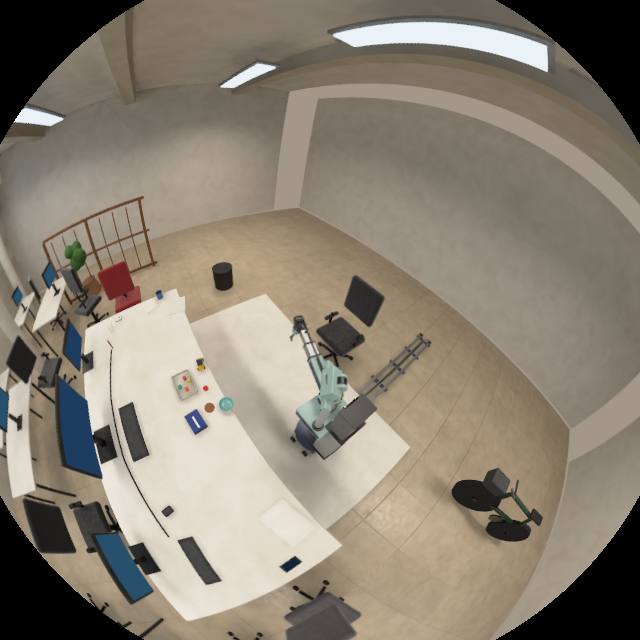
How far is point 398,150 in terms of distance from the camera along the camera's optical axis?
392.1 centimetres

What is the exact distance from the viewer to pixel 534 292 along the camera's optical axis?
2.898 metres

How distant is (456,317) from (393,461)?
3573mm

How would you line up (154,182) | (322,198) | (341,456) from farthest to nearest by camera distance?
(322,198) > (154,182) > (341,456)

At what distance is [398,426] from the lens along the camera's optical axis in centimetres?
242.7

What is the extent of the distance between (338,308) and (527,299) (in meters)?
4.006

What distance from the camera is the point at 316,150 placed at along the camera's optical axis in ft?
18.641

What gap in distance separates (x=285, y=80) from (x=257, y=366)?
6304 mm

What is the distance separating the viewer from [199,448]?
1287mm

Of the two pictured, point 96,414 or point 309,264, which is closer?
point 96,414

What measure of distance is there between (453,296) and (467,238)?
1.420 meters

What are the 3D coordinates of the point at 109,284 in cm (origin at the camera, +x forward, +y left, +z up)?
(191.2, 275.4, 46.4)

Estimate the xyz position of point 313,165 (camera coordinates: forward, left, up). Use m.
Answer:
(6.077, 0.216, 5.145)

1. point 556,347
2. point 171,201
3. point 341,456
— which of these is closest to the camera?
point 341,456

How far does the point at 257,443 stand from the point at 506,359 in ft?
16.839

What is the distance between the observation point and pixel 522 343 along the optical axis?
339.1cm

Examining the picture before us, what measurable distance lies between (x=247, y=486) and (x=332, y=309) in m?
2.974

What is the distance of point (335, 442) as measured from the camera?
1445 millimetres

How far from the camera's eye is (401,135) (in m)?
3.644

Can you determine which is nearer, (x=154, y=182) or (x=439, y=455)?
(x=439, y=455)

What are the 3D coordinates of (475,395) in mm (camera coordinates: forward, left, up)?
(2889, -2601, -1263)

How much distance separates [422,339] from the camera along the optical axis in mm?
3583

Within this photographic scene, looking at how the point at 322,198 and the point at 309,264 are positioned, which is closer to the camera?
the point at 309,264
